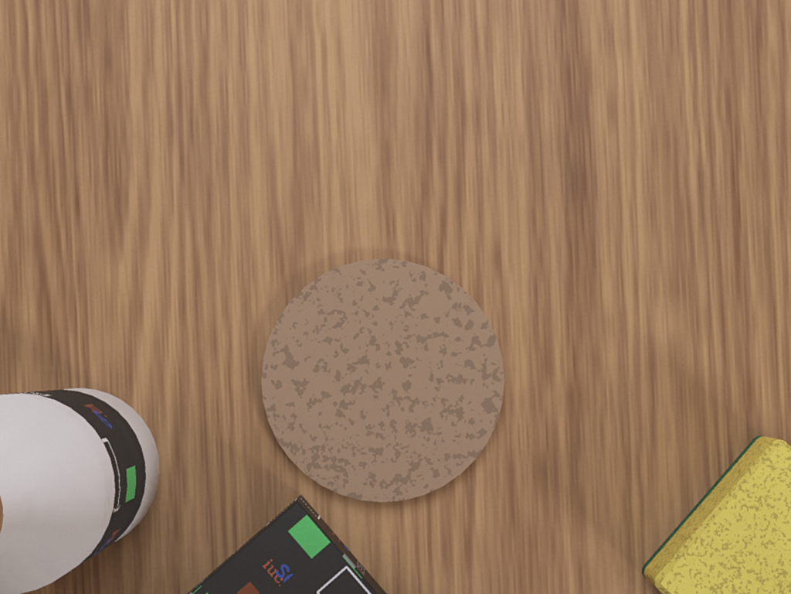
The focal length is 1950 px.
The depth at the coaster @ [382, 380] is 72.2 centimetres.
The camera sees pixel [317, 322] at a depth of 72.3 centimetres.
Between pixel [129, 539] and the coaster @ [382, 380], the distance is 11.1 centimetres.
The estimated distance from pixel [177, 10] to pixel [298, 397] is 15.2 centimetres.
Measured from the camera, pixel [298, 397] is 72.2 centimetres away.
The Euclidean distance from pixel [351, 401] to pixel [317, 322] measures 3.2 centimetres.
From the lens, pixel [432, 447] is about 72.1 centimetres away.
The direct distance between pixel [432, 447] and pixel [482, 438] works out to 1.9 centimetres.
